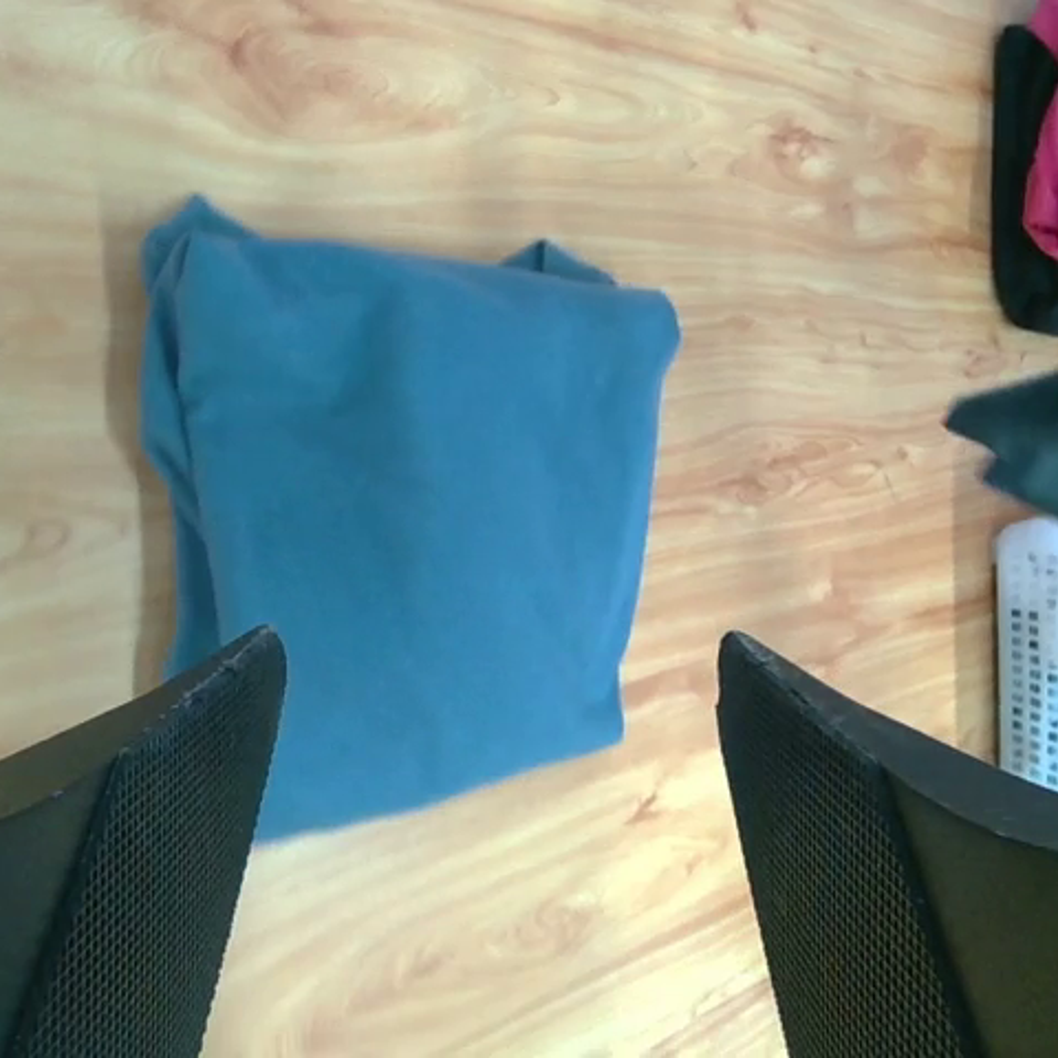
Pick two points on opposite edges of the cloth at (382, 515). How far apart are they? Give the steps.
Actual span: about 20.7 cm
Edges: (344, 822), (416, 256)
Apparent span = sqrt((416 - 344)^2 + (822 - 256)^2) = 571 px
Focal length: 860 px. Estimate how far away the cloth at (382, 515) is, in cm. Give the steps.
Distance from the camera = focal length * actual span / apparent span = 860 * 20.7 / 571 = 31.2 cm
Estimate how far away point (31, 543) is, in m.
0.285
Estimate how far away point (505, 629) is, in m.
0.350
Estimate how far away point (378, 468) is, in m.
0.309
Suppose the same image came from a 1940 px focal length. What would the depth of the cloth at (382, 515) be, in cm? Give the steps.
Distance from the camera = focal length * actual span / apparent span = 1940 * 20.7 / 571 = 70.3 cm
